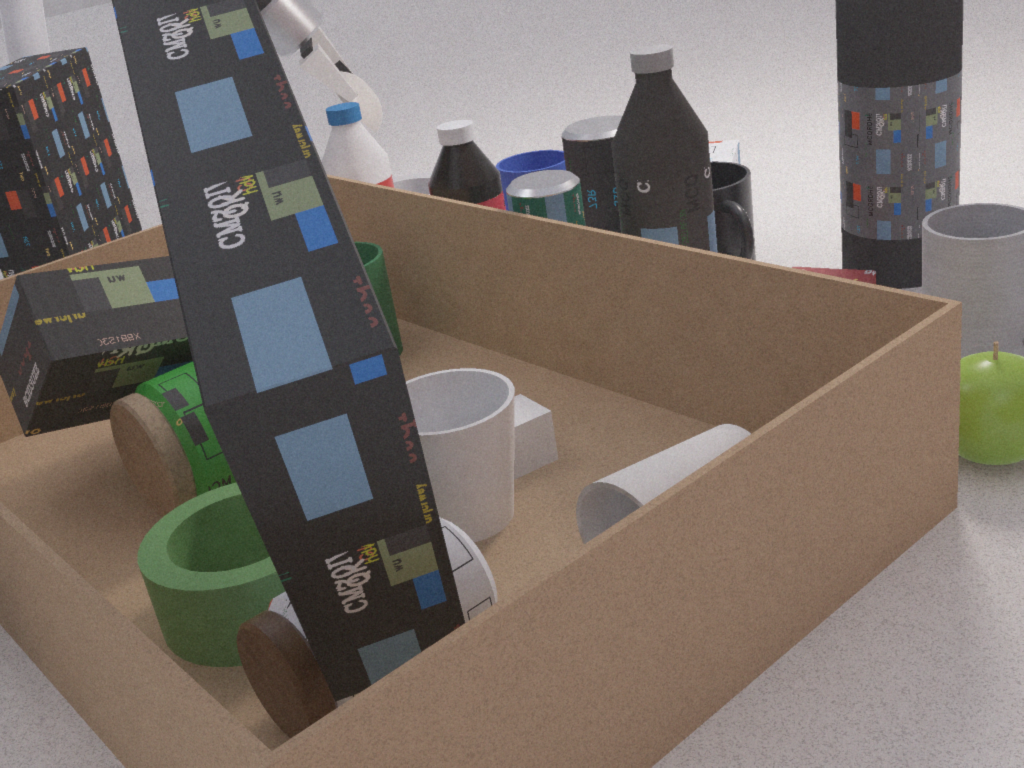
So which is further, the cup at (468, 451) or the box at (289, 340)?
The farther one is the cup.
So which is further, the spot at (478, 188) or the spot at (990, 532)?
The farther one is the spot at (478, 188).
So which is further, the spot at (15, 114) or the spot at (111, 486)?
The farther one is the spot at (15, 114).
So which is further, the spot at (439, 339) or the spot at (125, 500)?
The farther one is the spot at (439, 339).
